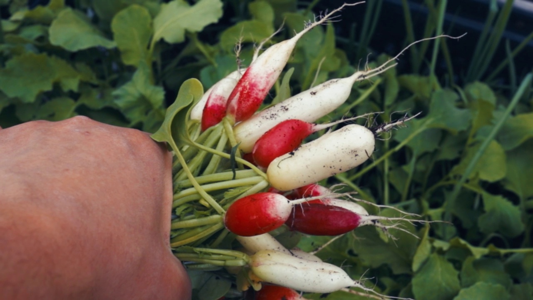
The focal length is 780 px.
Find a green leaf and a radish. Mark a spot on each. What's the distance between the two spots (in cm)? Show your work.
Green leaf: at (179, 114), depth ≈ 37.3 cm
Radish: at (307, 104), depth ≈ 39.7 cm
Gap in the image plane ≈ 6.2 cm
Depth gap = 39.7 - 37.3 = 2.4 cm
Distance = sqrt(gap in the image plane^2 + depth gap^2) = sqrt(6.2^2 + 2.4^2) = 6.6 cm
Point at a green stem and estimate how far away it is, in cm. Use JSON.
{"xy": [220, 186], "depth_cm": 37.6}
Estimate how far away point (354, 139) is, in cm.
36.8
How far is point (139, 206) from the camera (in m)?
0.349
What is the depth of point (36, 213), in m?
0.311
